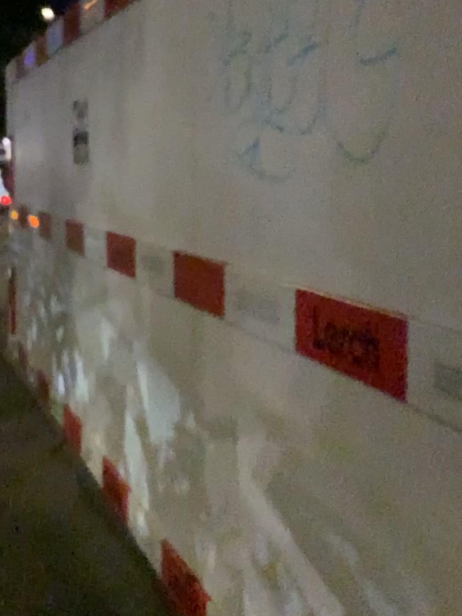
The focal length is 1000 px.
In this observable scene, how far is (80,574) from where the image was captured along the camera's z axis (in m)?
3.41

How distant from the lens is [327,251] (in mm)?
2094

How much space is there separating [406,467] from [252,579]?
95 centimetres

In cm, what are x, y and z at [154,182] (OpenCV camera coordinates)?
(-26, -43, 341)

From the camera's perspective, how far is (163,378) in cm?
340

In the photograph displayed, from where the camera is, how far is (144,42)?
3.46 m

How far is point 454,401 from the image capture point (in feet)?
5.28

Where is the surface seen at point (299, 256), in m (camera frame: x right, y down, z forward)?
(0.15, -0.11, 2.24)

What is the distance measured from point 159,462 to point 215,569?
647 mm

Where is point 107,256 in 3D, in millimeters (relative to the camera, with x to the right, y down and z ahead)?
(-507, -211, 4109)

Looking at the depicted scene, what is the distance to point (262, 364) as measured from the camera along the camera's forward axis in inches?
98.0

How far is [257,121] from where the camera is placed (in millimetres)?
2442

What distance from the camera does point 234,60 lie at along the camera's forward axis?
2571 millimetres

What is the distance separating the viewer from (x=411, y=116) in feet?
5.60
